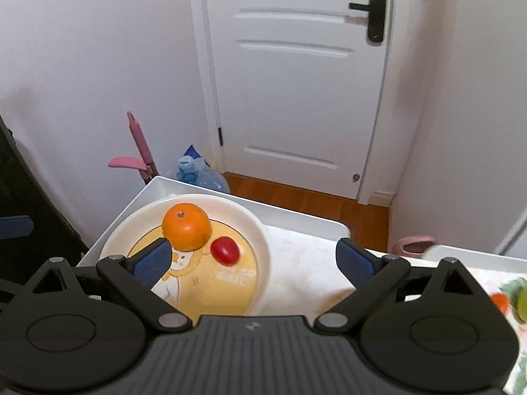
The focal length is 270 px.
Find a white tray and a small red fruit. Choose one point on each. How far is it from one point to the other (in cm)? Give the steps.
White tray: at (131, 204), depth ≈ 33.9 cm
Small red fruit: at (225, 251), depth ≈ 29.5 cm
Gap across the image ≈ 13.9 cm
Depth gap = 33.9 − 29.5 = 4.4 cm
Total distance = √(gap across the image² + depth gap²) = √(13.9² + 4.4²) = 14.6 cm
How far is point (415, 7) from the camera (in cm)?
70.4
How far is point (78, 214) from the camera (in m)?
0.75
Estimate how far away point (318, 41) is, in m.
0.95
